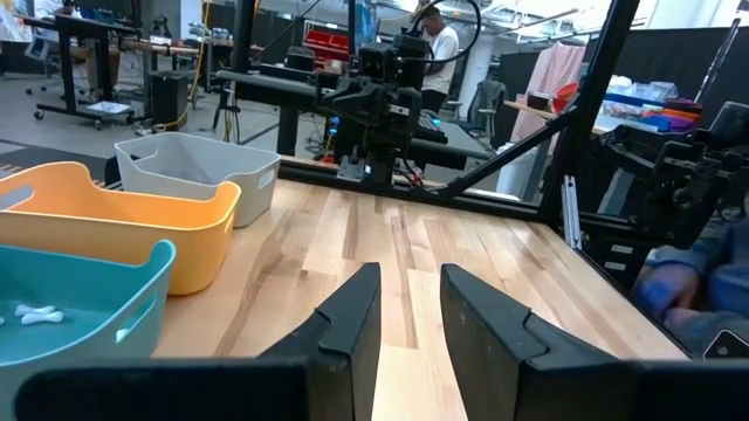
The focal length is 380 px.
The arm brings its fingertips to the teal bin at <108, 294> by translating the gripper 233 mm left, 112 mm down and 172 mm forward.
In the wrist camera frame, the gripper points at the small white bone at <32, 317> by going down.
The left/right gap between the gripper fingers and the small white bone at <32, 317> measures 280 mm left.
